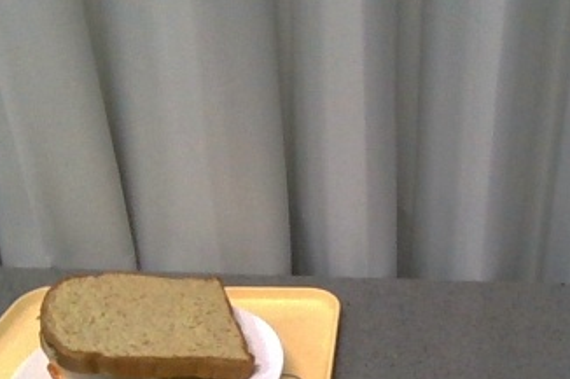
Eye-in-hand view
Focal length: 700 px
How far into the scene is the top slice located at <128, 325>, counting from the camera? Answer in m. approx. 0.496 m
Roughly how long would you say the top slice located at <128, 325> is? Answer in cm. approx. 13.7 cm
